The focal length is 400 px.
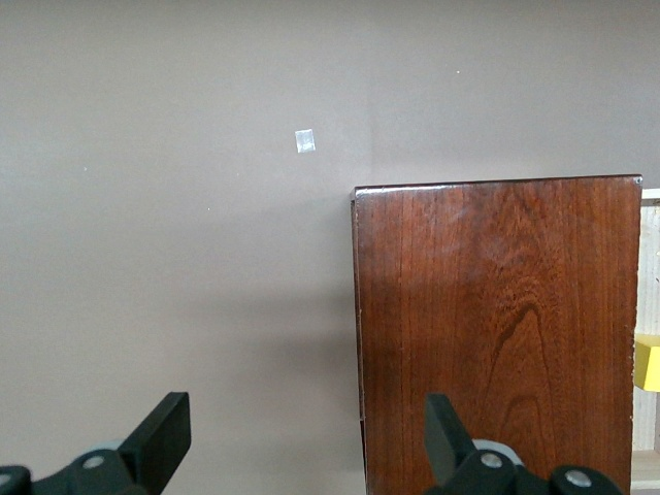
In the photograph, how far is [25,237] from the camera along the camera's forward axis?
0.57 m

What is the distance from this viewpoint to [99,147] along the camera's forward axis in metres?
0.56

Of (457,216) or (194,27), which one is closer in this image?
(457,216)

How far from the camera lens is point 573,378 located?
14.68 inches

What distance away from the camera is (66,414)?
60.2 centimetres

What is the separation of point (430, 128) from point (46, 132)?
0.54 m

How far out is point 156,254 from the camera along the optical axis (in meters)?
0.57

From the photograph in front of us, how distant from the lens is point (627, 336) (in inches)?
14.47

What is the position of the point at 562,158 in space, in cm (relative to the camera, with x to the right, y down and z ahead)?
(32.0, -13.1, 55.3)

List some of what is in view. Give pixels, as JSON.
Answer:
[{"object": "block", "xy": [648, 363]}]

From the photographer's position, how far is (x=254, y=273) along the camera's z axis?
57.6cm

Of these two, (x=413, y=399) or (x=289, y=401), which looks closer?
(x=413, y=399)

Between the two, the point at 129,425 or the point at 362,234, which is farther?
the point at 129,425

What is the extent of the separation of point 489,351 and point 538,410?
0.08 metres

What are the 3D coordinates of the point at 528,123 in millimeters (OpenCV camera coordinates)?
(270, -178, 548)

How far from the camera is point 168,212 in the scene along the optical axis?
0.57 m

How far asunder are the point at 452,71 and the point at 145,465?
56.8cm

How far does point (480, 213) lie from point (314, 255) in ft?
0.89
